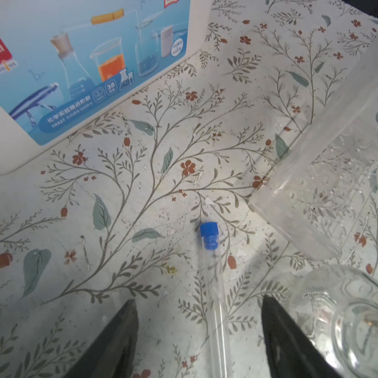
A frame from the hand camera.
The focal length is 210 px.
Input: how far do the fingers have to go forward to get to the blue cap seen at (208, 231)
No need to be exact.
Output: 0.08 meters
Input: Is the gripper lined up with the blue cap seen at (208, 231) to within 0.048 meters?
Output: Yes
